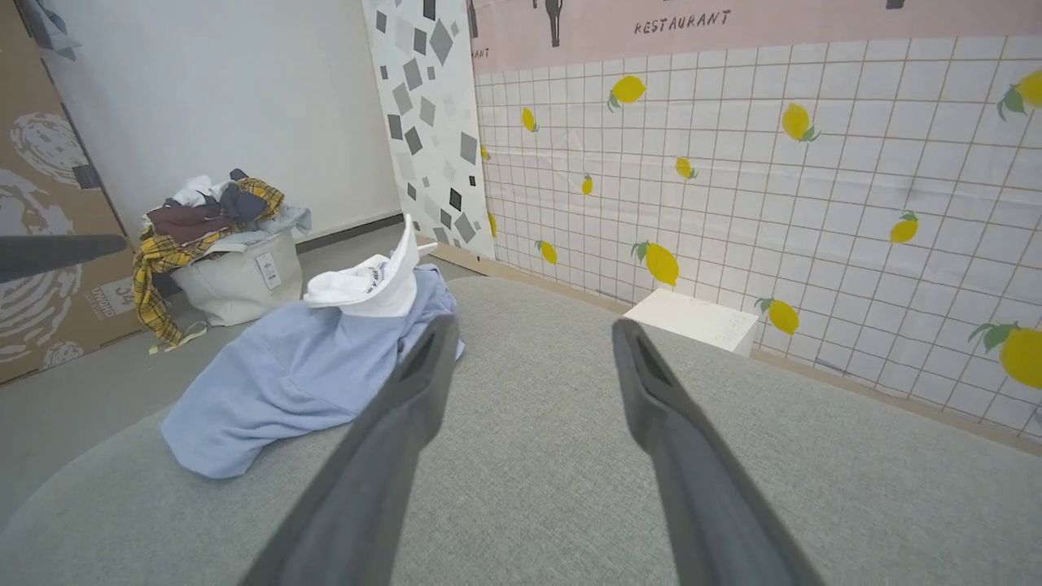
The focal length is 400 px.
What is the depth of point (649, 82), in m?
0.782
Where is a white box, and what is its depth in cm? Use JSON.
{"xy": [693, 322], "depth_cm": 80.4}
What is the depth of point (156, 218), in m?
1.076
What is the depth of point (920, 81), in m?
0.526
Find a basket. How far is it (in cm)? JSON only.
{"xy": [235, 281], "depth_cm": 122.8}
